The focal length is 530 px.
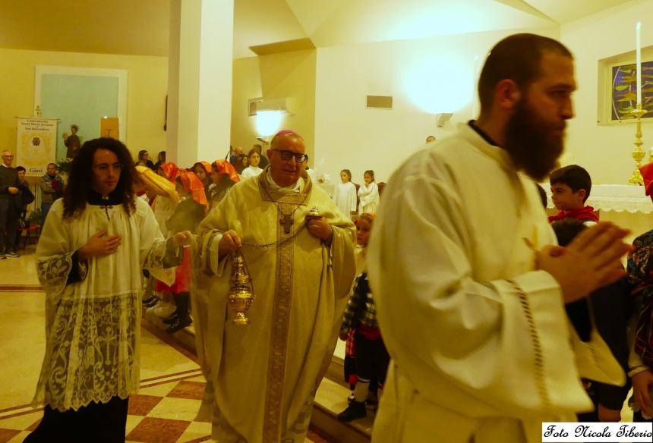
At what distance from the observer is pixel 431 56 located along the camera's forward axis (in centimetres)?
1392

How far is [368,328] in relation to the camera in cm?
327

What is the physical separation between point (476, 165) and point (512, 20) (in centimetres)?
1286

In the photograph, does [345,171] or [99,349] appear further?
[345,171]

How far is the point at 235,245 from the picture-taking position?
292 cm

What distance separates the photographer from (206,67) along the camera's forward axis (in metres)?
7.09

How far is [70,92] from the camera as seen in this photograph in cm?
1616

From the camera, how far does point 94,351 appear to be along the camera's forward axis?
2645 millimetres

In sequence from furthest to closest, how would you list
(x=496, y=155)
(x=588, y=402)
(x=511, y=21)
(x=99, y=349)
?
(x=511, y=21) → (x=99, y=349) → (x=496, y=155) → (x=588, y=402)

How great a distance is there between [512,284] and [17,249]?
42.3 ft

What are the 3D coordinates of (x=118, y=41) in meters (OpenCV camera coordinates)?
(-6.02, -5.21, 15.42)

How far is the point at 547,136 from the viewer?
49.8 inches

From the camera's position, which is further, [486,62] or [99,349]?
[99,349]

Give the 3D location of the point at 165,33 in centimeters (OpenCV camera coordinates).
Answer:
(-443, -518, 1473)

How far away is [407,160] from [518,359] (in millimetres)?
517

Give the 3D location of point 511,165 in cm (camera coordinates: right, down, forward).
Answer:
(47, -14, 135)

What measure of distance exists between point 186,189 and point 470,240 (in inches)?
201

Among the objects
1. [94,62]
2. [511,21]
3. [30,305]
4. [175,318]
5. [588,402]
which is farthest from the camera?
[94,62]

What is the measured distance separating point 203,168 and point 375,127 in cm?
871

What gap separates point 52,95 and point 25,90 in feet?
2.62

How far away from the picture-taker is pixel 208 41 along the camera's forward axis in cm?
708

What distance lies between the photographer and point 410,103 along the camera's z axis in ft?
46.6

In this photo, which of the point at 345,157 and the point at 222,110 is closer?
the point at 222,110
